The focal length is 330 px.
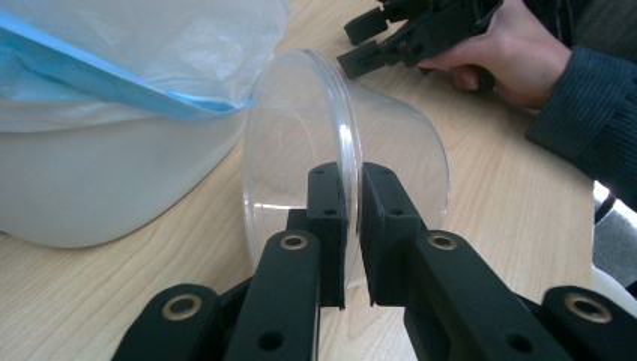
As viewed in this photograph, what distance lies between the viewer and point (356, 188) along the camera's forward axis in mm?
102

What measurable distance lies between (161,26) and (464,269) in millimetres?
116

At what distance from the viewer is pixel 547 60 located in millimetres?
256

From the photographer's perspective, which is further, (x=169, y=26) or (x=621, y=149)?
(x=621, y=149)

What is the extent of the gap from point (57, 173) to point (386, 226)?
0.429ft

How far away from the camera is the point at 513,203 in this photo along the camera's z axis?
0.25m

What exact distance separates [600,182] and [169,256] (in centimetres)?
34.5

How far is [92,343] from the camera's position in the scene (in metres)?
0.16

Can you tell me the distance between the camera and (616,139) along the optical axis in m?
0.25

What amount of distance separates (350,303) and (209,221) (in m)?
0.10

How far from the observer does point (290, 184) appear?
197mm

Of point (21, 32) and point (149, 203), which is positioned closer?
point (21, 32)

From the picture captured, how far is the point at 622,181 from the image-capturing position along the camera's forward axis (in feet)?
0.84

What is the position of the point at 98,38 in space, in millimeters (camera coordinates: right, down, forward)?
(-65, -42, 96)

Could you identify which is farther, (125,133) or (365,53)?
(365,53)

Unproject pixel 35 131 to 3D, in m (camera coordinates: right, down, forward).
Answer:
(-0.094, -0.016, 0.107)

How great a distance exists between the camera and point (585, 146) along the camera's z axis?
0.871 ft

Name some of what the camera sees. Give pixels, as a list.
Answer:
- cup (331, 142)
